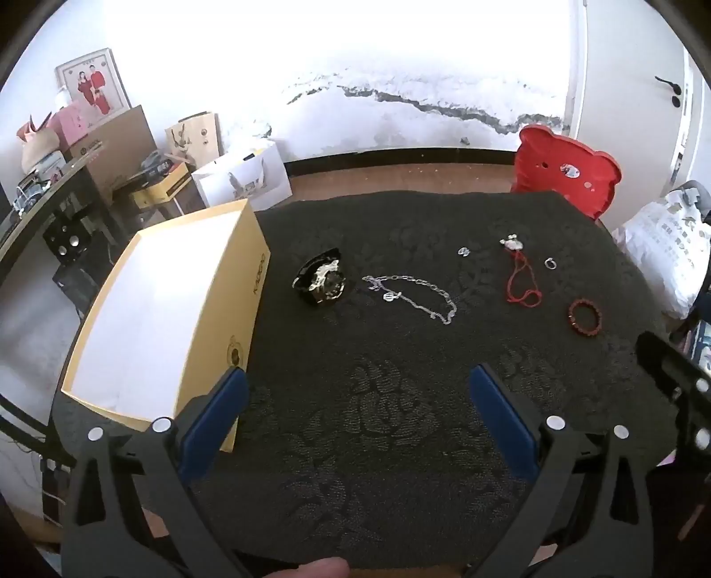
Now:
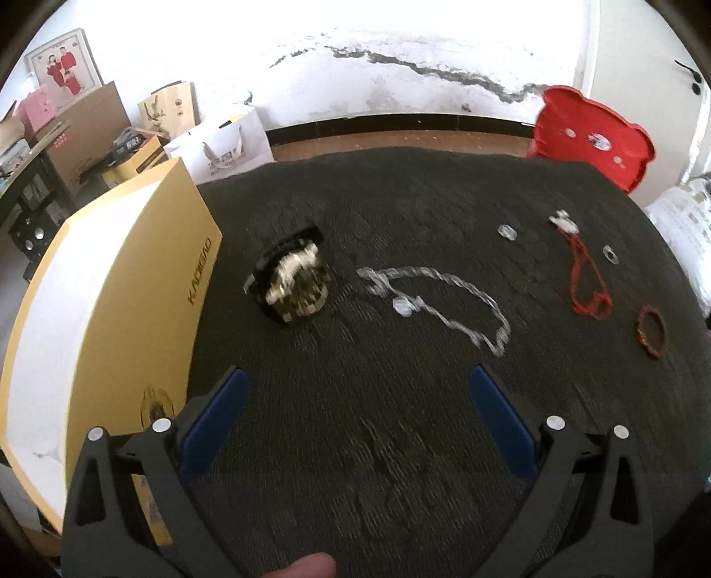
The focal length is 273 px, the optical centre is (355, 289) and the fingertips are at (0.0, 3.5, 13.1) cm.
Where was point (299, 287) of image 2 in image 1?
[328, 284]
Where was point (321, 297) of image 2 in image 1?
[340, 290]
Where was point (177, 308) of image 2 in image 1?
[246, 296]
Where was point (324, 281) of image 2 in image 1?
[342, 281]
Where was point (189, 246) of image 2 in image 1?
[253, 259]
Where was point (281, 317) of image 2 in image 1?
[316, 301]
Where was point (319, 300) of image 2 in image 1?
[339, 292]
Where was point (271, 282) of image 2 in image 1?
[312, 280]
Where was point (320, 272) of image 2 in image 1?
[340, 276]
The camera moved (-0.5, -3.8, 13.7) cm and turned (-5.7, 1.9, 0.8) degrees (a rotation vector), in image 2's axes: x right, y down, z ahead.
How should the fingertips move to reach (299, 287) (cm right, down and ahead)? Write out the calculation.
Same point in image 1: (328, 284)
Lens distortion: small
With the camera's turn undone = (328, 284) rotated by (5.7, -1.9, -0.8) degrees = (318, 257)
Disparity in y = 257 − 287 = -30 px
Pixels from centre = 257 − 289 = -32 px
Depth = (focal length × move down − pixels from centre × move ahead) / disparity = (273 × (-3.8) − (-32) × 13.7) / (-30) = (-1037.4 − (-438.4)) / (-30) = -599 / (-30) = 20.0 cm
Right of the camera = (x − centre x) × depth / focal length = (299 − 355) × 20.0 / 273 = -4.1 cm
Down from the camera = (y − centre y) × depth / focal length = (287 − 289) × 20.0 / 273 = -0.1 cm
From the fingertips = (right, down, depth) − fingertips = (-4.1, -0.1, 20.0) − (0.0, 3.5, 13.1) = (-4.1, -3.6, 6.9) cm
Would closing now pinch that exact spot? no
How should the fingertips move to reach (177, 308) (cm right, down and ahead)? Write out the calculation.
Same point in image 1: (246, 296)
Lens distortion: too large to triangulate
Depth by eye ≈ 18.4 cm
Right of the camera ≈ -14.2 cm
Down from the camera ≈ 1.5 cm
From the fingertips = (right, down, depth) − fingertips = (-14.2, 1.5, 18.4) − (0.0, 3.5, 13.1) = (-14.2, -2.0, 5.3) cm
Would closing now pinch that exact spot? no
